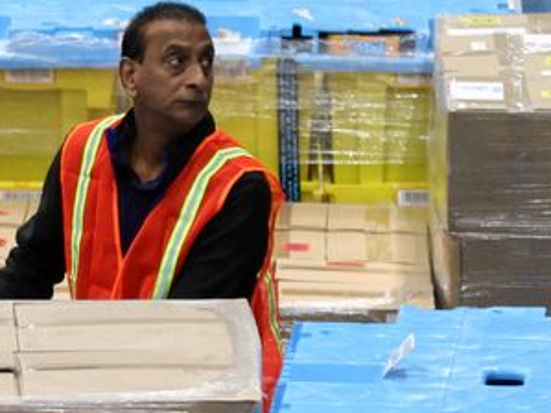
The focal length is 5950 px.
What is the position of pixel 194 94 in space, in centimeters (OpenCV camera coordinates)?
(-19, -25, 1359)

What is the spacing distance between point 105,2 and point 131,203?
16.2 ft

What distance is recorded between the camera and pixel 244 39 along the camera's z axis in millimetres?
18052

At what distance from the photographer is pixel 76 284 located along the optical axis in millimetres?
13793

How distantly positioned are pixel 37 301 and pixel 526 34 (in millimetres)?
4802

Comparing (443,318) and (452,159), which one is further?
(452,159)

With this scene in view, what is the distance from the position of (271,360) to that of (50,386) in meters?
1.64

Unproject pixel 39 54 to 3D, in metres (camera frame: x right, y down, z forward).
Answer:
(-0.71, -0.46, 18.02)

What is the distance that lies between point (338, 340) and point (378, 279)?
3605 millimetres

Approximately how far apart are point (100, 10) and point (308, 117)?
81 cm

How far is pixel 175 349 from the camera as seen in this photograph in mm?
12140

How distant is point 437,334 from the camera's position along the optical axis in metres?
13.4

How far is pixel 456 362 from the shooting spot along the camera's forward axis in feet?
42.9

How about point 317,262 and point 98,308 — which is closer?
point 98,308

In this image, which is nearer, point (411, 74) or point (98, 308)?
point (98, 308)

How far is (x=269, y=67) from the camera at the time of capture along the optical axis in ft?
58.9

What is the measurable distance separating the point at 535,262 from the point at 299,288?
2.37ft

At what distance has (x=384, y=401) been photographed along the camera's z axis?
41.0 feet

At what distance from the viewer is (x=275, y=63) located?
17969 mm

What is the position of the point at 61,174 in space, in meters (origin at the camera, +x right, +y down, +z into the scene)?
(-0.50, -0.07, 13.80)

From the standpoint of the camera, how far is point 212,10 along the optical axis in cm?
1835
